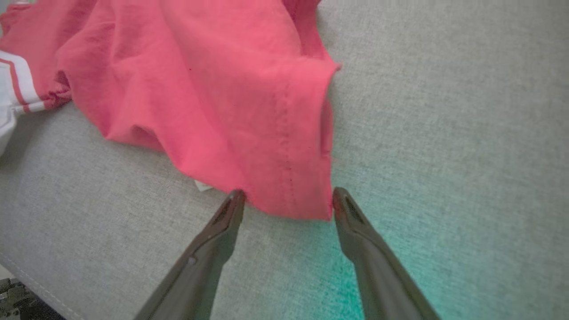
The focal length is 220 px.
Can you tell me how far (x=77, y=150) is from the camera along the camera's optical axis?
150mm

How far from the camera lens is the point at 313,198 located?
91 millimetres

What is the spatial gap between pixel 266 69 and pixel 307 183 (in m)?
0.044

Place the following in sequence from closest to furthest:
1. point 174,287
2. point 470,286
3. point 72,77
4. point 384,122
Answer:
1. point 174,287
2. point 470,286
3. point 384,122
4. point 72,77

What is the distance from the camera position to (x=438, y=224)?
0.331 ft

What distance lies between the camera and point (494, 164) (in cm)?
10.6

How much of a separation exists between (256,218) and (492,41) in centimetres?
18.5

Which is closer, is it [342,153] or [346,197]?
[346,197]

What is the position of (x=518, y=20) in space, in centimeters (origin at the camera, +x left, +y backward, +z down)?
(-16.2, -13.8, -10.9)

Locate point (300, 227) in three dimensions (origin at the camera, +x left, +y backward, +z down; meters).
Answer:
(-0.008, -0.110, 0.025)

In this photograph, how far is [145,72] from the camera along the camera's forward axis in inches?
5.70

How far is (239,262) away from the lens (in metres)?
0.111

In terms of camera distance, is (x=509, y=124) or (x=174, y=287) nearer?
(x=174, y=287)

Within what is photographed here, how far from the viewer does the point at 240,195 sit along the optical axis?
0.335ft

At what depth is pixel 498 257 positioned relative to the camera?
9.3cm

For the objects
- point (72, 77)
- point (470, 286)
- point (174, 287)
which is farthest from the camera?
point (72, 77)

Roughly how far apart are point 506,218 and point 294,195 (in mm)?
100

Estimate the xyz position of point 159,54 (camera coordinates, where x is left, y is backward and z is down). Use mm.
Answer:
(89, -154, -88)

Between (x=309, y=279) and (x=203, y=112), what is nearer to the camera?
(x=309, y=279)

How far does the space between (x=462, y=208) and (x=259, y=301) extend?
0.350 ft

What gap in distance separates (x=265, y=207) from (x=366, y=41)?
12.7 centimetres

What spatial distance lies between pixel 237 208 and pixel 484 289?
4.46 inches

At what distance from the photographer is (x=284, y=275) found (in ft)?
0.347
